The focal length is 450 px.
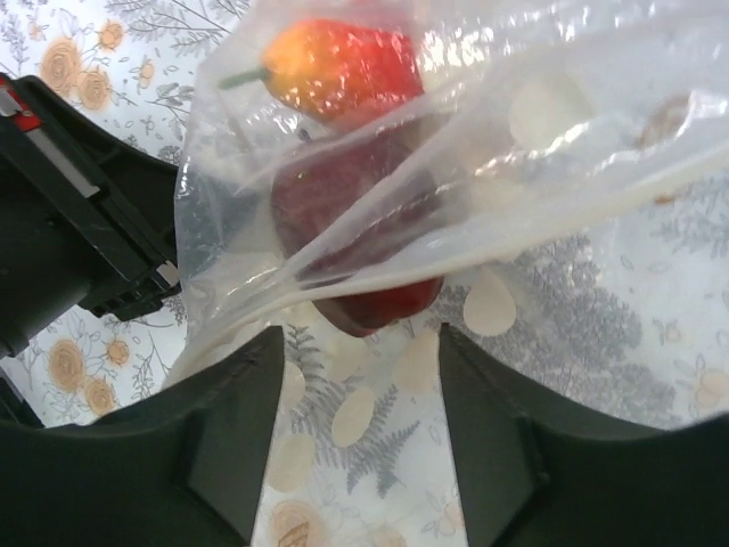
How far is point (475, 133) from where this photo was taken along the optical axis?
210 mm

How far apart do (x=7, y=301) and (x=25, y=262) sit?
15 millimetres

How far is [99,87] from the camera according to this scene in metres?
0.315

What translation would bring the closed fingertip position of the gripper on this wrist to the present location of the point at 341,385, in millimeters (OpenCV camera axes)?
(-12, 41, 101)

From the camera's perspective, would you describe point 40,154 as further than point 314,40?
No

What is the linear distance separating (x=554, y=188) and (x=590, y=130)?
29 mm

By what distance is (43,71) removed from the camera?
1.103 ft

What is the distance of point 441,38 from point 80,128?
0.558 feet

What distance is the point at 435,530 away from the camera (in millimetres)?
232

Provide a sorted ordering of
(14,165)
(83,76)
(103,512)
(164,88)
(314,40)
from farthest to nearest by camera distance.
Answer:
(83,76), (164,88), (314,40), (14,165), (103,512)

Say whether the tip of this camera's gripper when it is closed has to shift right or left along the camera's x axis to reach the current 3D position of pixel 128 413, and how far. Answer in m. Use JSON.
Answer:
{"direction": "left", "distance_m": 0.040}

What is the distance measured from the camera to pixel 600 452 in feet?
0.153

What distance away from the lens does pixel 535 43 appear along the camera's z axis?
206 millimetres

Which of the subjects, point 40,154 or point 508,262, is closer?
point 40,154

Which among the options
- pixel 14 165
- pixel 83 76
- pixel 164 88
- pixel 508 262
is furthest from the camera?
pixel 83 76

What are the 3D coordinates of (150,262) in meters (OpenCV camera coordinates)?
(-0.088, -0.007, 0.183)

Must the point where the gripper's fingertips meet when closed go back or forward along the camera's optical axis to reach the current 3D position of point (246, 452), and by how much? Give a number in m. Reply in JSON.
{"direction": "back", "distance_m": 0.047}

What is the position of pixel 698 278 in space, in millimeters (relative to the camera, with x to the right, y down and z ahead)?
(141, 0, 187)

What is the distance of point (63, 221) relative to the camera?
0.168 m

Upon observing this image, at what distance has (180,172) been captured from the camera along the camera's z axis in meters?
0.221

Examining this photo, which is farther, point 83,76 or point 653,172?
point 83,76

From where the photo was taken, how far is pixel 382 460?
0.793 feet

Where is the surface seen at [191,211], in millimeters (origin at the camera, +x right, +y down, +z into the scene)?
(-85, -33, 220)

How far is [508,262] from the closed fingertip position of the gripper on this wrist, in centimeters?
10.0

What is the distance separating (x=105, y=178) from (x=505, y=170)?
0.172 meters

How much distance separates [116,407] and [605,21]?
1.212ft

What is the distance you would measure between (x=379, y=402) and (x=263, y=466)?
5.01 inches
